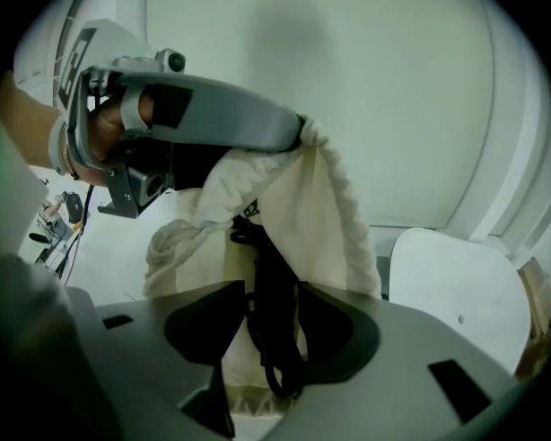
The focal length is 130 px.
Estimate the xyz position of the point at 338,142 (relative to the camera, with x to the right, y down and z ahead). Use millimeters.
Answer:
(224, -274, 411)

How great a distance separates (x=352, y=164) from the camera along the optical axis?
1.480ft

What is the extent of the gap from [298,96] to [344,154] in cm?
25.7

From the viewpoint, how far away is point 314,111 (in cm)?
36.2

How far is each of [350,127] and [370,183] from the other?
0.239 meters

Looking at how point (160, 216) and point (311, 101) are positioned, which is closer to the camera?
point (311, 101)

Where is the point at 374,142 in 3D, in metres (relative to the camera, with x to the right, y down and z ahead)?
(0.351, -0.273, 0.374)

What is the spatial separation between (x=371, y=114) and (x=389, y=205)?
0.402 m

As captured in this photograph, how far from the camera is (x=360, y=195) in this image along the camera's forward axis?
524mm

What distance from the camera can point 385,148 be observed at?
375 mm

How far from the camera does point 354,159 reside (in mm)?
436

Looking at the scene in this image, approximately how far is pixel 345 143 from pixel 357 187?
0.190 m

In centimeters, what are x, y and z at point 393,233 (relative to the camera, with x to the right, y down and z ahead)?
(60.5, 6.9, 56.8)

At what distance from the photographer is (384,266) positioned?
0.453 metres

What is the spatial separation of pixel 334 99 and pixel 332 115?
0.175 feet

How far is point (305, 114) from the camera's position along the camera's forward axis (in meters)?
0.374

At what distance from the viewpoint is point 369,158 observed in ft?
1.368

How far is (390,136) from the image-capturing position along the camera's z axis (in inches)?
13.38

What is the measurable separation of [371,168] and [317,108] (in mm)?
301
